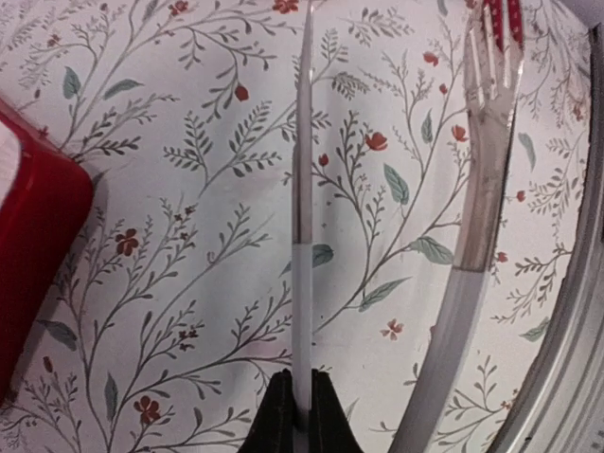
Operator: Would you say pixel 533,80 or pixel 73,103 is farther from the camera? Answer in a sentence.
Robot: My answer is pixel 533,80.
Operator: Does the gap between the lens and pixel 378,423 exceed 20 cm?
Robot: No.
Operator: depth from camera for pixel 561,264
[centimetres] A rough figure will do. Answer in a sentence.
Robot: Pixel 561,264 sits about 17 cm away.
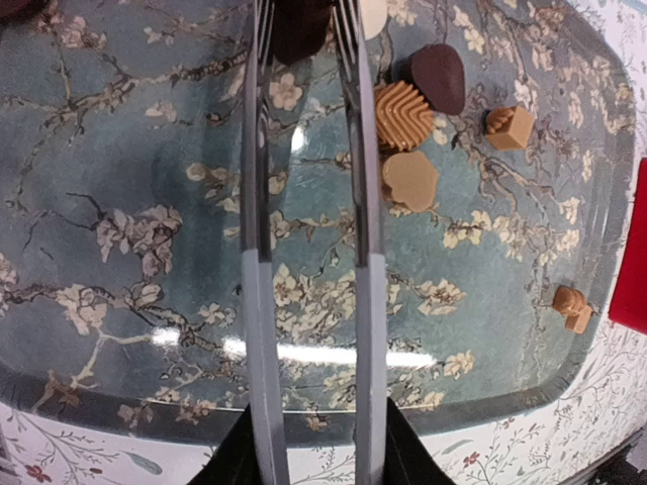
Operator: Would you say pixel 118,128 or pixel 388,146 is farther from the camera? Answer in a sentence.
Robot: My answer is pixel 388,146.
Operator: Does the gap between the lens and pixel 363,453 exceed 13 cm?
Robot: No.
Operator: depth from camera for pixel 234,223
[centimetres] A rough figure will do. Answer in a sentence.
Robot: Pixel 234,223 sits about 14 cm away.
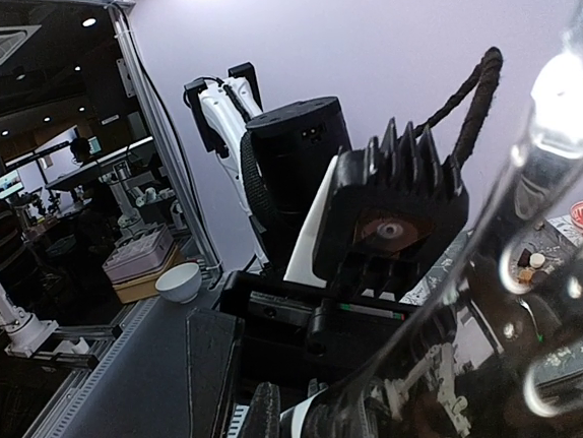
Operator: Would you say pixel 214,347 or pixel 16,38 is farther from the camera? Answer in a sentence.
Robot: My answer is pixel 16,38.
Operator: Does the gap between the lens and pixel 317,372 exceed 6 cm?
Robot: Yes.
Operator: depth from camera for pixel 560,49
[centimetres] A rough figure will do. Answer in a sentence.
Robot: Pixel 560,49 sits about 53 cm away.
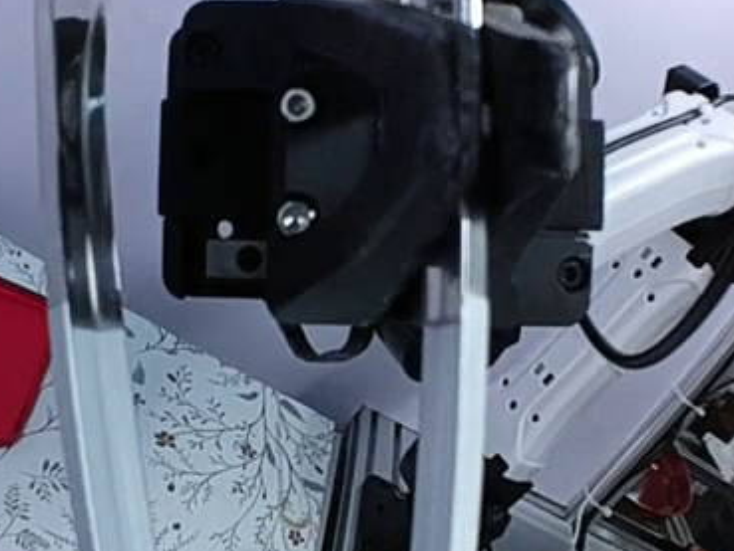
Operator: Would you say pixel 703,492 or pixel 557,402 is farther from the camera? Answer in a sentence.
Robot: My answer is pixel 703,492.
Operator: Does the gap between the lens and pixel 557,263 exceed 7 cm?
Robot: Yes.
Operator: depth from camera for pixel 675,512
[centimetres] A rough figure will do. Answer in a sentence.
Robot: Pixel 675,512 sits about 91 cm away.
